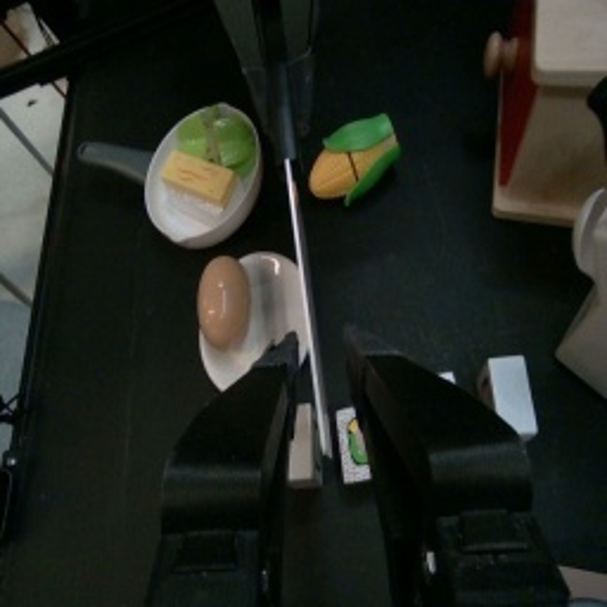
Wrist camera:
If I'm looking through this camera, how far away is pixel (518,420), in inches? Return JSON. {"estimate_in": 9.1}
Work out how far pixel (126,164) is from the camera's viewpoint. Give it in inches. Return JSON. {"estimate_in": 16.7}
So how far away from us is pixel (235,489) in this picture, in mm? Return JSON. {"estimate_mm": 71}
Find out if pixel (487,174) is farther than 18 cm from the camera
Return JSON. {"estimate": true}
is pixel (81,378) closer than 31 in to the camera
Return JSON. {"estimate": true}
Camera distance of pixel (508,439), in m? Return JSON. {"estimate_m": 0.075}
